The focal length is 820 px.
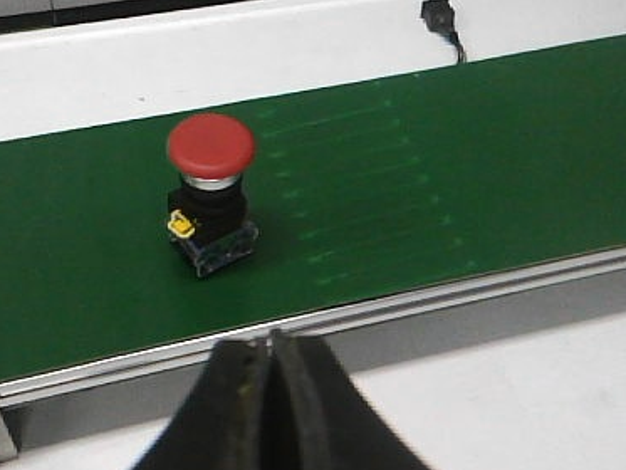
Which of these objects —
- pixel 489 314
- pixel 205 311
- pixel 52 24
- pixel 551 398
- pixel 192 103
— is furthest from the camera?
pixel 52 24

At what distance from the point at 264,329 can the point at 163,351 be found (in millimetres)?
47

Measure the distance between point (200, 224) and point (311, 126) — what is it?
123 mm

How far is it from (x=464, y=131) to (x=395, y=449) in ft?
1.294

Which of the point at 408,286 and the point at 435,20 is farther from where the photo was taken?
the point at 435,20

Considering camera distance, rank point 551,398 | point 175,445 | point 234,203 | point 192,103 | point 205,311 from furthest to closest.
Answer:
point 192,103
point 551,398
point 205,311
point 234,203
point 175,445

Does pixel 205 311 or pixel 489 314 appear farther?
pixel 489 314

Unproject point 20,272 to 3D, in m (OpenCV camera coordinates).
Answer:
(-0.142, 0.018, 0.394)

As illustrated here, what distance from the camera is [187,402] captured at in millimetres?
97

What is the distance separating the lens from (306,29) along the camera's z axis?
24.50 inches

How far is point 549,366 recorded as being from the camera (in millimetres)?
458

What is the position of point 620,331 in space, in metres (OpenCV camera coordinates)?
(0.170, 0.053, 0.474)

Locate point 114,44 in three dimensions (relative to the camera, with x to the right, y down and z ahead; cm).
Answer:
(-14.7, -14.2, 60.0)

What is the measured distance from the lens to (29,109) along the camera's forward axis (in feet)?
1.817

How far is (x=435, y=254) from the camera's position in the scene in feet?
1.357

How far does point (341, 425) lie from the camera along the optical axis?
9.2 centimetres

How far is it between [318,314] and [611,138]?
0.662 feet

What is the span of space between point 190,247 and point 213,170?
0.056 meters

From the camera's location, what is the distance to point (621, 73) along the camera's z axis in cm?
50.1

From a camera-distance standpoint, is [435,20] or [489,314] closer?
[489,314]

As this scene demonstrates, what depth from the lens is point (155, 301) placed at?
15.30 inches

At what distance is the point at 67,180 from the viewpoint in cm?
42.9

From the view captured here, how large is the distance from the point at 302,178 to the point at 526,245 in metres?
0.118
